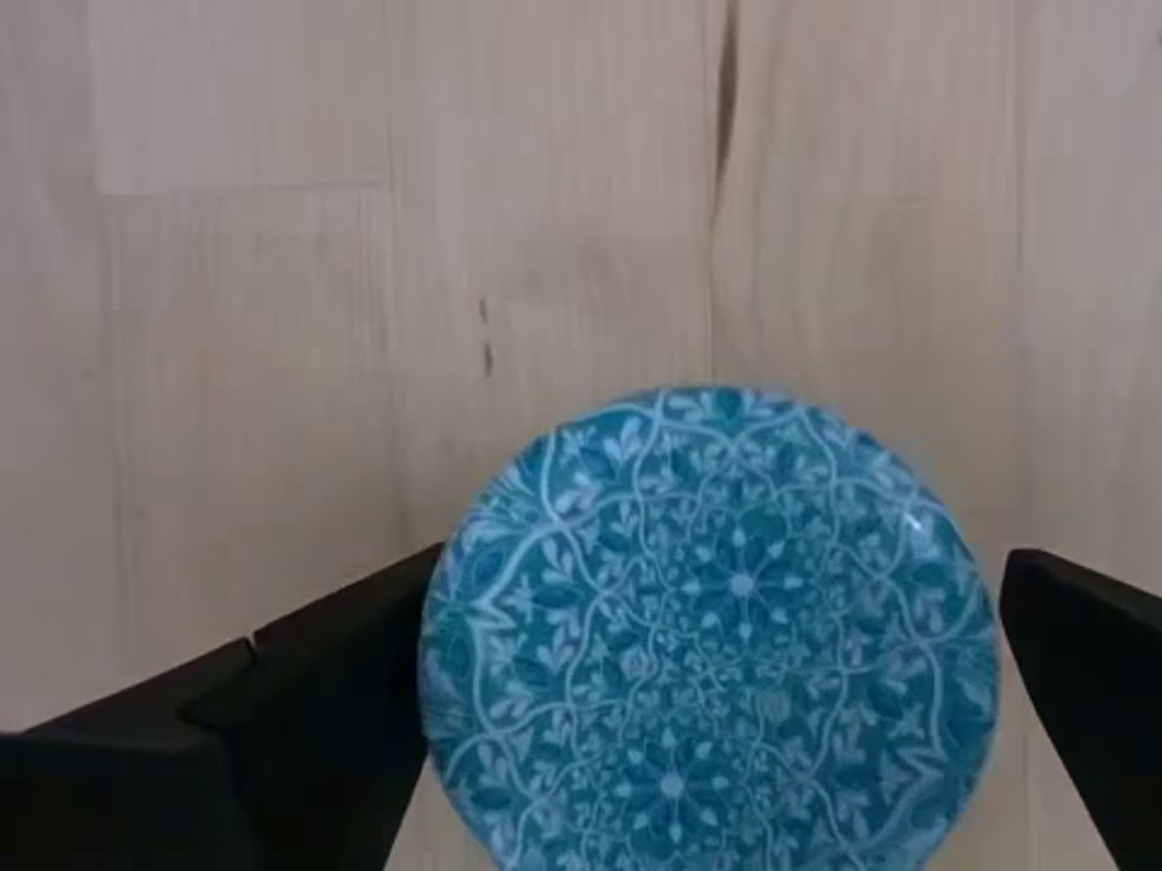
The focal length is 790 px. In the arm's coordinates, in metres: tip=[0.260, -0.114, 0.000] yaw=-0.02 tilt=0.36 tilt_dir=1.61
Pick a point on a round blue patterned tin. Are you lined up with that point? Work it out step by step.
Round blue patterned tin: at (710, 661)
Spot straight below the gripper: (733, 580)
Gap right in the image ≈ -0.004 m
Gap up in the image ≈ -0.004 m
Image right, in the arm's axes = (cos(yaw), sin(yaw)) = (cos(-0.02), sin(-0.02)) = (1.000, -0.020)
Image up, in the arm's axes = (-sin(yaw), cos(yaw)) = (0.020, 1.000)
Move = gap right · image right + gap up · image up = -0.004 · (1.000, -0.020) + (-0.004) · (0.020, 1.000) = (-0.004, -0.004) m
New position = tip + move = (0.260, -0.114) + (-0.004, -0.004) = (0.256, -0.118) m
Distance to move = √((-0.004)² + (-0.004)²) = 0.006 m
Lined up (within 0.02 m)? 0.006 < 0.02, so yes
